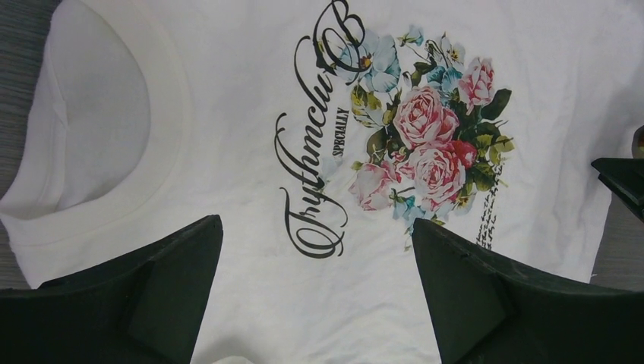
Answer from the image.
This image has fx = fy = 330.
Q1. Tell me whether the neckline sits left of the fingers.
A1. Yes.

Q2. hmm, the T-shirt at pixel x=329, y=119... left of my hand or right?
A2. right

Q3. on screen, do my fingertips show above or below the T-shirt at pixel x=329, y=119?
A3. Below.

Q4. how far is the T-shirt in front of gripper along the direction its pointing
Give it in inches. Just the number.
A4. 5.7

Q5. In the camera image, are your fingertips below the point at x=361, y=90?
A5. Yes.

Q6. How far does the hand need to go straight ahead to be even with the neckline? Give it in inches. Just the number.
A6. 1.5

